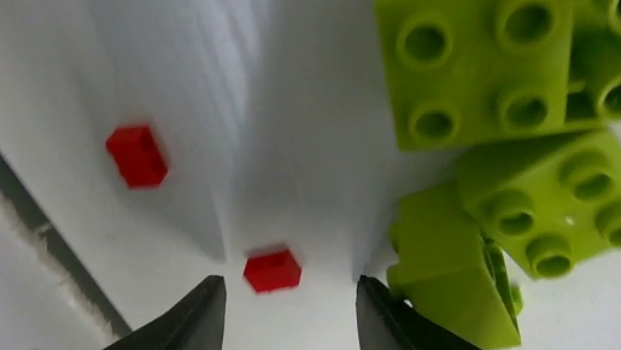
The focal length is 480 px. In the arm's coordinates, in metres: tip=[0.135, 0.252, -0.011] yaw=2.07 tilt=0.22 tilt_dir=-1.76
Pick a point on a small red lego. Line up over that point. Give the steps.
Small red lego: at (271, 269)
Going straight down, the gripper lands at: (290, 279)
Offset right in the image ≈ -0.006 m
Offset up in the image ≈ 0.003 m
Image right, in the arm's axes = (cos(yaw), sin(yaw)) = (cos(2.07), sin(2.07)) = (-0.479, 0.878)
Image up, in the arm's axes = (-sin(yaw), cos(yaw)) = (-0.878, -0.479)
Move = offset right × image right + offset up × image up = -0.006 × (-0.479, 0.878) + 0.003 × (-0.878, -0.479) = (0.000, -0.007) m
Target = tip + move = (0.135, 0.252) + (0.000, -0.007) = (0.135, 0.245) m
Length of the move = √(0.000² + (-0.007)²) = 0.007 m
Already lined up (within 0.02 m)? 0.007 < 0.02, so yes
